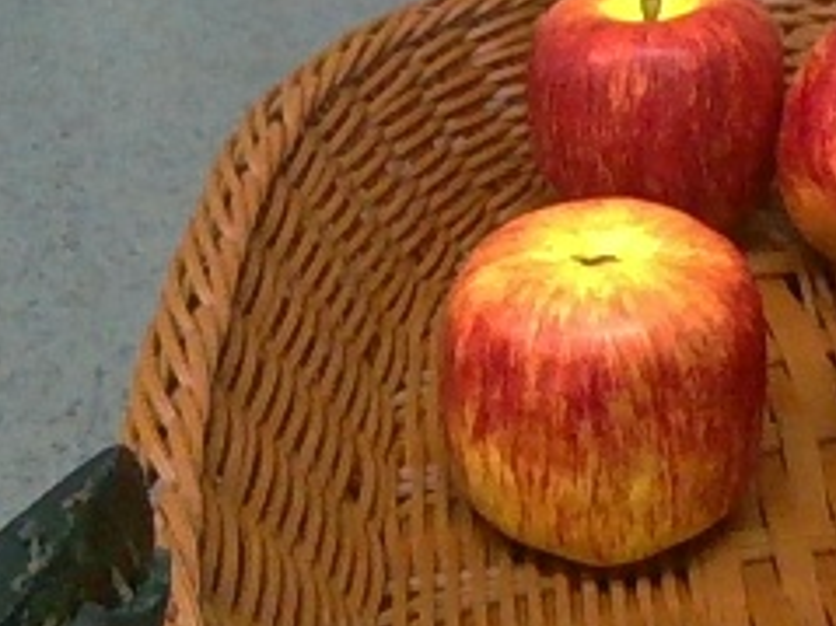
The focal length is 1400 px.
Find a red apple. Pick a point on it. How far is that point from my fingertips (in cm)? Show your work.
Where the fingertips would meet: pixel (709, 470), depth ≈ 10.2 cm
Red apple: pixel (652, 68), depth ≈ 33.7 cm
Ahead = object depth − fingertip depth = 33.7 − 10.2 = 23.5 cm
Right of the fingertips ≈ 0.7 cm
Down from the fingertips ≈ -4.7 cm
Total distance = √(ahead² + right² + down²) = √(23.5² + 0.7² + (-4.7)²) = 24.0 cm
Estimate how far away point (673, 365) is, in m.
0.252
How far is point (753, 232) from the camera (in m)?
0.379
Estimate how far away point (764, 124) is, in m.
0.349
